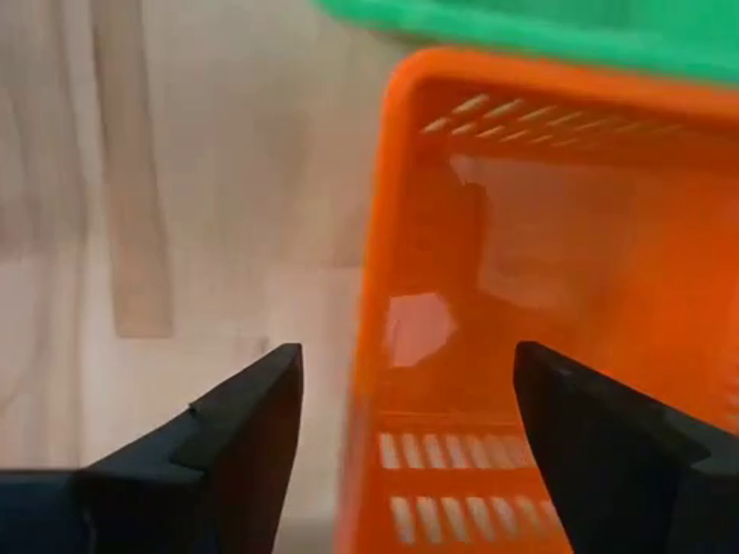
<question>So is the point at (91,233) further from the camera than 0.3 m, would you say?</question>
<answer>Nope.</answer>
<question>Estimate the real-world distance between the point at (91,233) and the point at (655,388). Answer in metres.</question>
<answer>0.190 m or so.</answer>
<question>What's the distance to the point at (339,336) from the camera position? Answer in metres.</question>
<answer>Somewhere near 0.164 m.</answer>
